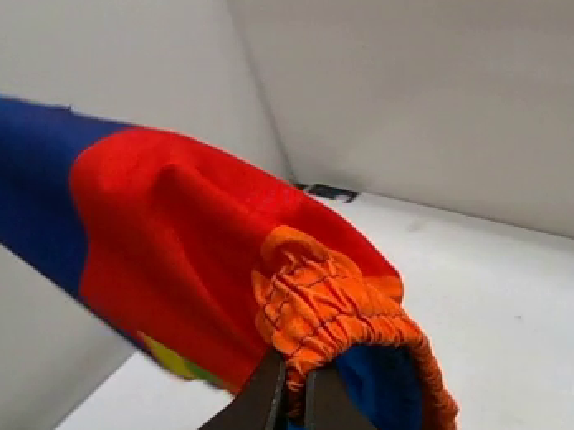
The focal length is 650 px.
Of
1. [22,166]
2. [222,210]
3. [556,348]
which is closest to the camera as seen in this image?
[222,210]

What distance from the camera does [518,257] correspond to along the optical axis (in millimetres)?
900

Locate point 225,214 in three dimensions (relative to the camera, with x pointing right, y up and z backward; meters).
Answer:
(-0.014, 0.000, -0.152)

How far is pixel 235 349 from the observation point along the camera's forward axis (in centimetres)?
14.8

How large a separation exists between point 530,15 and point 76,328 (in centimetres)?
78.8

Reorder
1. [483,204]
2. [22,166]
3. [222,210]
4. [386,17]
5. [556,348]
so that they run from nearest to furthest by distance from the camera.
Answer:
[222,210] → [22,166] → [556,348] → [386,17] → [483,204]

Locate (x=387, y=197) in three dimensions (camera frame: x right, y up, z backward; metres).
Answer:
(0.175, 0.029, -1.122)

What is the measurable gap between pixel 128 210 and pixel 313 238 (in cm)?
4.8

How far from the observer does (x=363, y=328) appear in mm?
129

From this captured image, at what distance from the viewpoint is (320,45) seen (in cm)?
101.9

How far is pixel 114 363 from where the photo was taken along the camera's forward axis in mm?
1063

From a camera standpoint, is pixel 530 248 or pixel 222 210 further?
pixel 530 248

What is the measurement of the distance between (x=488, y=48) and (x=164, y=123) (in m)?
0.527

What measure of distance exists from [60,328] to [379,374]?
952mm

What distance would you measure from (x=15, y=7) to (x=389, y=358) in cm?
88.4

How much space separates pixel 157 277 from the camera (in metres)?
0.160

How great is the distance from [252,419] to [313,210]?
0.069 m

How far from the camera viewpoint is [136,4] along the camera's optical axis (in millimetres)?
1007

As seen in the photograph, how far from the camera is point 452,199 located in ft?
3.395

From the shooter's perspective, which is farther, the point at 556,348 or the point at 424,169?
the point at 424,169

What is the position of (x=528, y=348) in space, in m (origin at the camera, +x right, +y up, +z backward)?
(0.300, -0.165, -0.774)

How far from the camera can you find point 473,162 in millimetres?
952
